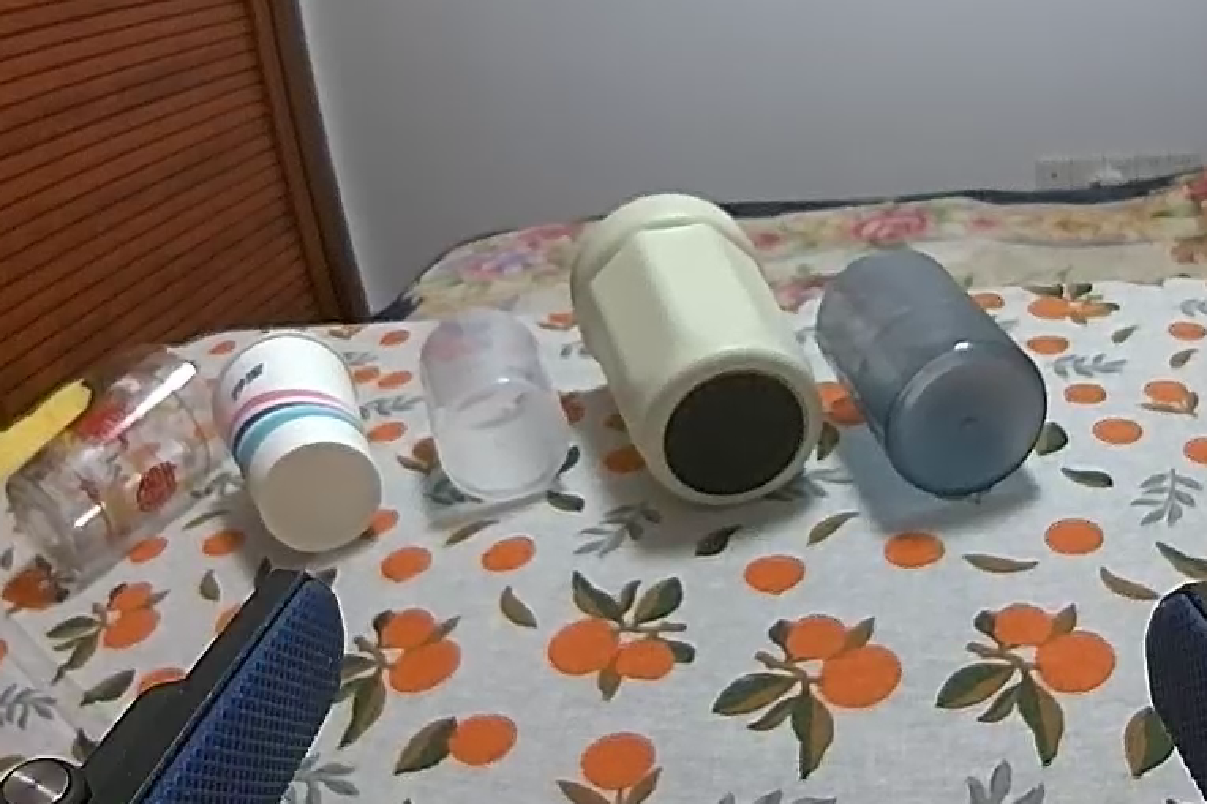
**Question:** Is the blue tumbler at (x=942, y=384) too wide to fit between gripper fingers that open to 10 centimeters?
**Answer:** Nope.

**Question:** In the photo, is the blue tumbler at (x=942, y=384) further right or further left than the white paper cup at (x=293, y=427)?
**Answer:** right

